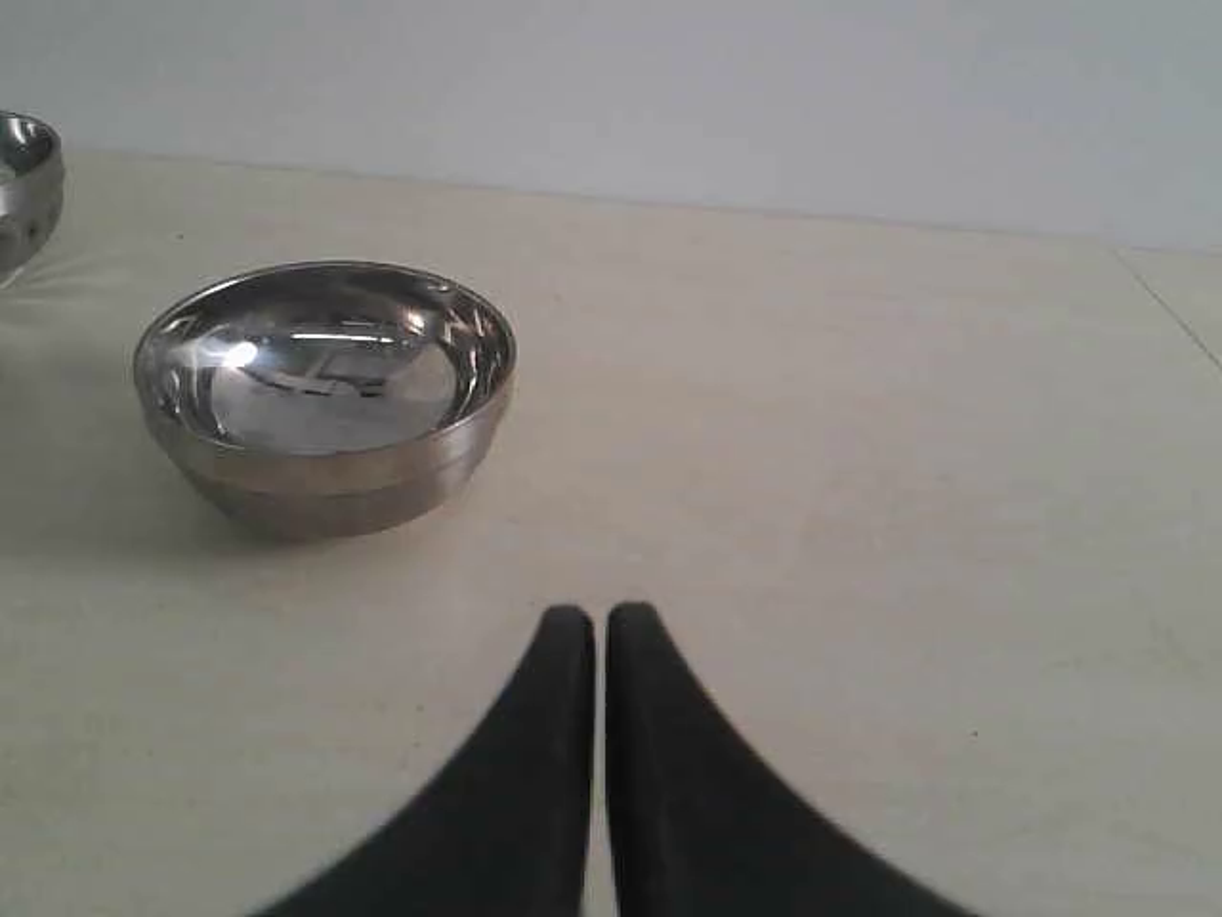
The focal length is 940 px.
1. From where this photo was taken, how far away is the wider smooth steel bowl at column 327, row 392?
That's 42.7cm.
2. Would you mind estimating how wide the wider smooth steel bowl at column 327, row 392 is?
12.6cm
